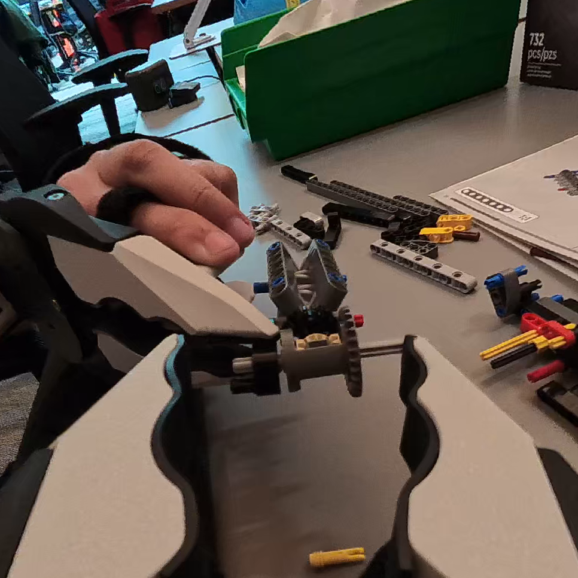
Between the small yellow pin near (337, 557) and the point at (367, 172), which is nearer the lens?
the small yellow pin near (337, 557)
How distant is the point at (159, 375) from the point at (367, 398)?
0.146 metres
Checking: how far is the point at (159, 375) from my camera right now?
0.110 metres
